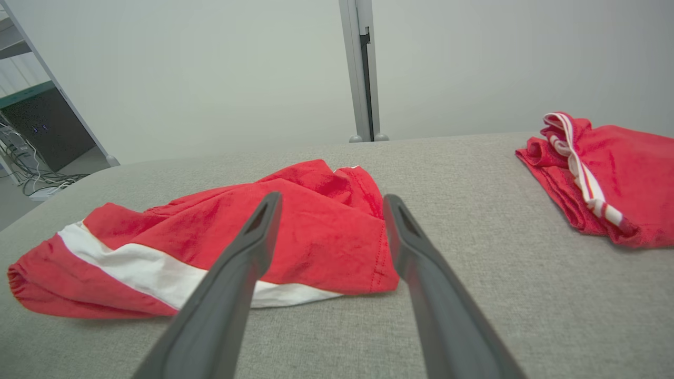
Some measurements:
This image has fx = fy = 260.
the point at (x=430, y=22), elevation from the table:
12 cm.
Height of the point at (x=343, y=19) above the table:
16 cm.
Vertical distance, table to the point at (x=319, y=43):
12 cm.
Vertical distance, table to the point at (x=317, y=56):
9 cm.
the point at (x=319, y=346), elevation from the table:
0 cm.
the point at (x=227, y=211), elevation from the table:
5 cm.
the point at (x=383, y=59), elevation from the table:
7 cm.
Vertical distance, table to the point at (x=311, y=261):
4 cm.
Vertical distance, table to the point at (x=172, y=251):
5 cm.
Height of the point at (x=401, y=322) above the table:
0 cm.
